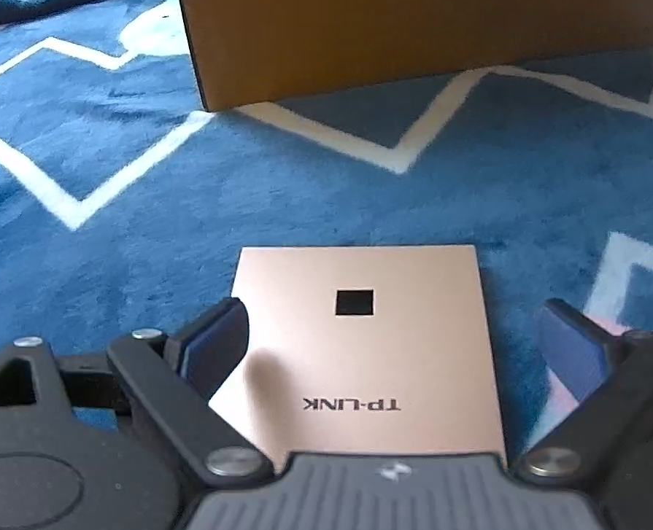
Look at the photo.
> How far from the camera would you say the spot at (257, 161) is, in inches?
10.0 in
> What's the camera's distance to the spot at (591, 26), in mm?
285 mm
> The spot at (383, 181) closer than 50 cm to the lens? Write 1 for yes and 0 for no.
1
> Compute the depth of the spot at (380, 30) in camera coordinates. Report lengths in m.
0.264 m
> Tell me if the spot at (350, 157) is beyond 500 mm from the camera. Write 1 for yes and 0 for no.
0
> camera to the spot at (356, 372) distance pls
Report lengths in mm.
165 mm
